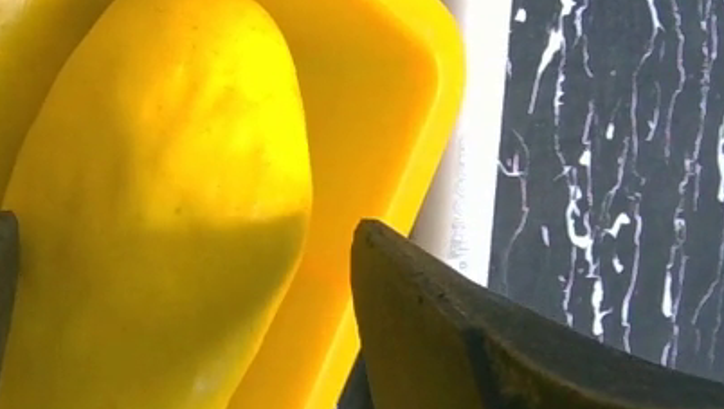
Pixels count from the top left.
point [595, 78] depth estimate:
35.0 centimetres
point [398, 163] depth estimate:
17.2 centimetres
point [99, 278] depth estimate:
12.7 centimetres
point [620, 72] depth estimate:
36.6 centimetres
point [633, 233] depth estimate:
40.5 centimetres
